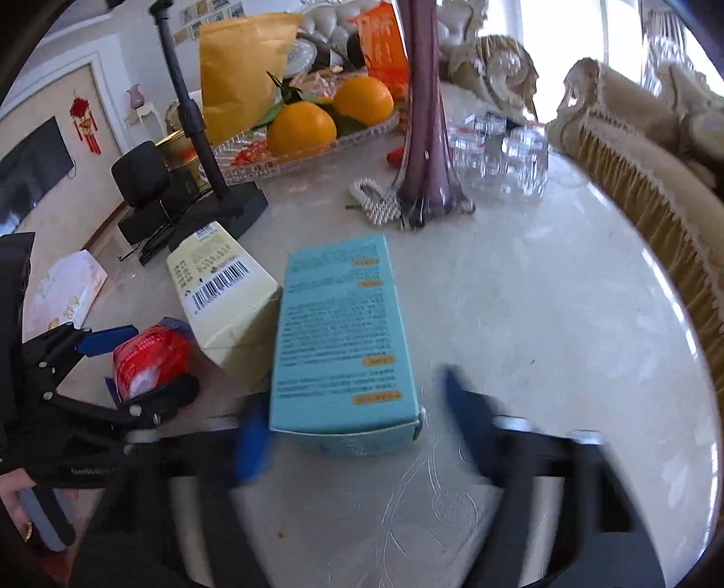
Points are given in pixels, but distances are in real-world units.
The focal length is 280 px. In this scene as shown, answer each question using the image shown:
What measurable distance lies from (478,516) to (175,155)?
48.3 cm

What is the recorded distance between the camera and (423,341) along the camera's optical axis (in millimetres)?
142

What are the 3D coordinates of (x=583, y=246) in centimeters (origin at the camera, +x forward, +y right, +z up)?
(17.0, 17.3, 4.1)

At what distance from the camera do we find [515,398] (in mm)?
113

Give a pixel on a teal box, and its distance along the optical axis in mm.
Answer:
[339, 335], 98 mm

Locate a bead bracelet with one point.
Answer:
(375, 204)

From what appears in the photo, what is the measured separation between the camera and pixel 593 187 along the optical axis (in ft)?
0.747

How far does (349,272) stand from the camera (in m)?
0.117

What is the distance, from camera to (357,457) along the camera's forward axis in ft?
0.356

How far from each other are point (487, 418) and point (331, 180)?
0.905 feet

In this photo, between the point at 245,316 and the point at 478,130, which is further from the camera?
the point at 478,130

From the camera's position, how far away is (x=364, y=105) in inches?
10.28

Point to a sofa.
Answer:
(642,181)

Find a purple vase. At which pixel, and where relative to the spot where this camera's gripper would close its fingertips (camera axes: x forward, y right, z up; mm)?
[430,136], offset (60, 49, 164)

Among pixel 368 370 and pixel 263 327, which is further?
pixel 263 327

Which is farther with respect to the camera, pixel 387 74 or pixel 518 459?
pixel 387 74

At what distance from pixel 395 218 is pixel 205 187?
290mm

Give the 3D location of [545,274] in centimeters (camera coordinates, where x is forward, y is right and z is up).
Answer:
(15.8, 12.0, 1.5)

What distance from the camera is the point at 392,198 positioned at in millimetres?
228

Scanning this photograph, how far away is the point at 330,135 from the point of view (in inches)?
10.04

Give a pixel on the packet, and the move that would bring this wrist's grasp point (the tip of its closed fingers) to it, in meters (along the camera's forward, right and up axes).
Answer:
(149, 358), offset (-0.023, -0.111, 0.006)

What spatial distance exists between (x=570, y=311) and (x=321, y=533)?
179mm
